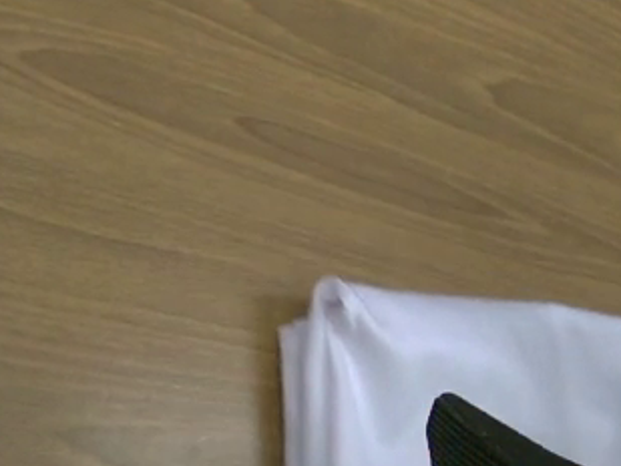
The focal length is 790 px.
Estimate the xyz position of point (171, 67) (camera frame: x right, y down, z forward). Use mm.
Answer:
(-60, -71, 344)

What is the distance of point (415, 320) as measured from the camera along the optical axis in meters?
0.357

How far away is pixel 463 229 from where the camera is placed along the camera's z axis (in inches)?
15.86

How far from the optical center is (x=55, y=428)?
273mm

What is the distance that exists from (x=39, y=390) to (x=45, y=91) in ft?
0.390

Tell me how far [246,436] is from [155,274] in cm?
7.5

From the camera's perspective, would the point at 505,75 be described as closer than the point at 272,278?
No

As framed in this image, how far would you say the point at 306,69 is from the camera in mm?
382

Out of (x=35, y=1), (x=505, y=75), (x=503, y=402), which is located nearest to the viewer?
(x=35, y=1)

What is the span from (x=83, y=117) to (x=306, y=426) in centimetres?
15.6

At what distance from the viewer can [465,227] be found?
404 mm

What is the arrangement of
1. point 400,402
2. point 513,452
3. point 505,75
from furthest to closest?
point 505,75 > point 400,402 > point 513,452

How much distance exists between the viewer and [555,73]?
1.557ft

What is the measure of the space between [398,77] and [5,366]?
0.242 meters

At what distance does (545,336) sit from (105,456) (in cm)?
21.9

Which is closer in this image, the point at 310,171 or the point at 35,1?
the point at 35,1

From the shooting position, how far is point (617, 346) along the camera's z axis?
1.341 ft

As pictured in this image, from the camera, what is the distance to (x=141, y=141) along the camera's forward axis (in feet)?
1.069

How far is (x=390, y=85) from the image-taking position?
16.01 inches

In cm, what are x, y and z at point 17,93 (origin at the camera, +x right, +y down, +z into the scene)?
(-11.5, -5.4, 30.4)

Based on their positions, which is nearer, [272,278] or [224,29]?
[272,278]

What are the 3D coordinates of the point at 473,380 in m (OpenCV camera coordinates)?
(0.074, 0.068, 0.364)

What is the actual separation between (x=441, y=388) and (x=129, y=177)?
0.165 metres
